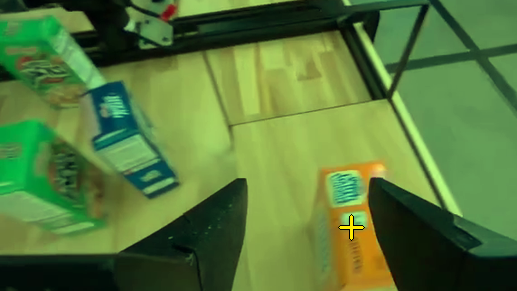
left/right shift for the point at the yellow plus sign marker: 23 millimetres right
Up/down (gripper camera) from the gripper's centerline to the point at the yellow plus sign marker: down
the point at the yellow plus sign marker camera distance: 160 millimetres
